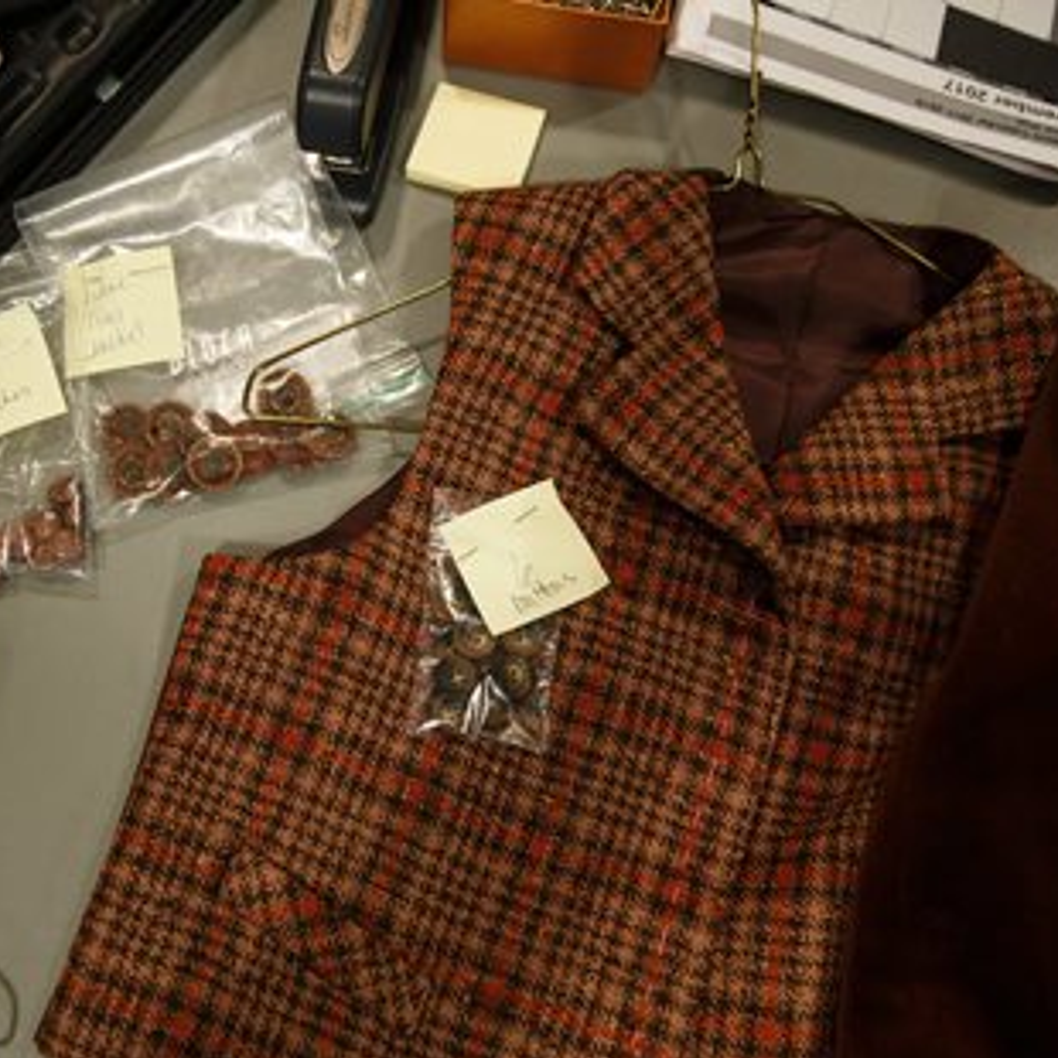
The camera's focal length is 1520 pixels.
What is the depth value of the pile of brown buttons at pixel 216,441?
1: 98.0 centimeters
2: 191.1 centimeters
1
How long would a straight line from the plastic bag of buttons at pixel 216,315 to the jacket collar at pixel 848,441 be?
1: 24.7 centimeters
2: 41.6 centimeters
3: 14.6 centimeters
2
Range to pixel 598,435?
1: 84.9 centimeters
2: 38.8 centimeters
1
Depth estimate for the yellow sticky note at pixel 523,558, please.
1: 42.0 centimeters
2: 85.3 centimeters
2
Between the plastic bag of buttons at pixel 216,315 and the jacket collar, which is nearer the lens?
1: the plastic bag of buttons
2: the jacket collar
2
